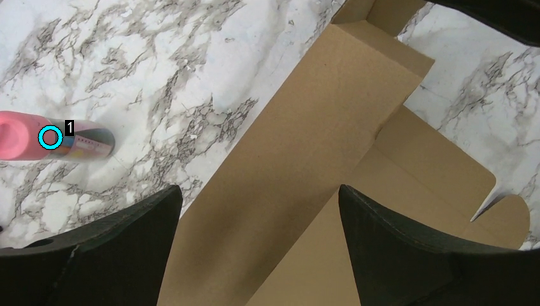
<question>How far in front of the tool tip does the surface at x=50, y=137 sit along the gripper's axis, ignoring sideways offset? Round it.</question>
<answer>about 9 cm</answer>
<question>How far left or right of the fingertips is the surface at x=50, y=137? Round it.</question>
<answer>left 20 cm</answer>
